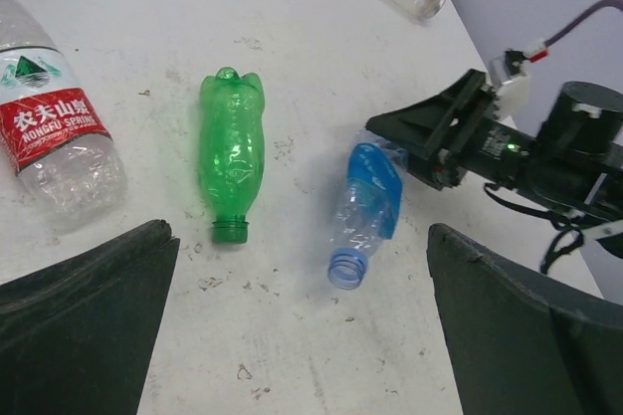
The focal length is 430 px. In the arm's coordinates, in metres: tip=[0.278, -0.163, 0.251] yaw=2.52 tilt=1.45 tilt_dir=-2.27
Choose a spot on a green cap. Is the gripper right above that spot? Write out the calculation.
Green cap: pixel (229, 230)
Where the gripper would land: (139, 341)
Gap right in the image ≈ 0.051 m
Gap up in the image ≈ 0.094 m
Image right, in the arm's axes = (cos(yaw), sin(yaw)) = (cos(2.52), sin(2.52)) = (-0.813, 0.582)
Image up, in the arm's axes = (-sin(yaw), cos(yaw)) = (-0.582, -0.813)
Move = gap right × image right + gap up × image up = 0.051 × (-0.813, 0.582) + 0.094 × (-0.582, -0.813) = (-0.096, -0.047) m
Target = tip + move = (0.278, -0.163) + (-0.096, -0.047) = (0.182, -0.210) m
Length of the move = √((-0.096)² + (-0.047)²) = 0.107 m
Lined up (within 0.02 m)? 0.107 ≥ 0.02, so no
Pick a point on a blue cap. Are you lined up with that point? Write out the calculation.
Blue cap: pixel (348, 261)
Where the gripper would land: (139, 341)
Gap right in the image ≈ 0.144 m
Gap up in the image ≈ 0.071 m
Image right, in the arm's axes = (cos(yaw), sin(yaw)) = (cos(2.52), sin(2.52)) = (-0.813, 0.582)
Image up, in the arm's axes = (-sin(yaw), cos(yaw)) = (-0.582, -0.813)
Move = gap right × image right + gap up × image up = 0.144 × (-0.813, 0.582) + 0.071 × (-0.582, -0.813) = (-0.158, 0.026) m
Target = tip + move = (0.278, -0.163) + (-0.158, 0.026) = (0.120, -0.137) m
Length of the move = √((-0.158)² + 0.026²) = 0.160 m
Lined up (within 0.02 m)? 0.160 ≥ 0.02, so no
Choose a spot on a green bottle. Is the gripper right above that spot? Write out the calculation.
Green bottle: pixel (232, 150)
Where the gripper would land: (139, 341)
Gap right in the image ≈ 0.034 m
Gap up in the image ≈ 0.155 m
Image right, in the arm's axes = (cos(yaw), sin(yaw)) = (cos(2.52), sin(2.52)) = (-0.813, 0.582)
Image up, in the arm's axes = (-sin(yaw), cos(yaw)) = (-0.582, -0.813)
Move = gap right × image right + gap up × image up = 0.034 × (-0.813, 0.582) + 0.155 × (-0.582, -0.813) = (-0.118, -0.106) m
Target = tip + move = (0.278, -0.163) + (-0.118, -0.106) = (0.160, -0.269) m
Length of the move = √((-0.118)² + (-0.106)²) = 0.159 m
Lined up (within 0.02 m)? 0.159 ≥ 0.02, so no
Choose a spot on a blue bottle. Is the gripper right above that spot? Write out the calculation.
Blue bottle: pixel (369, 205)
Where the gripper would land: (139, 341)
Gap right in the image ≈ 0.158 m
Gap up in the image ≈ 0.122 m
Image right, in the arm's axes = (cos(yaw), sin(yaw)) = (cos(2.52), sin(2.52)) = (-0.813, 0.582)
Image up, in the arm's axes = (-sin(yaw), cos(yaw)) = (-0.582, -0.813)
Move = gap right × image right + gap up × image up = 0.158 × (-0.813, 0.582) + 0.122 × (-0.582, -0.813) = (-0.199, -0.007) m
Target = tip + move = (0.278, -0.163) + (-0.199, -0.007) = (0.079, -0.170) m
Length of the move = √((-0.199)² + (-0.007)²) = 0.199 m
Lined up (within 0.02 m)? 0.199 ≥ 0.02, so no
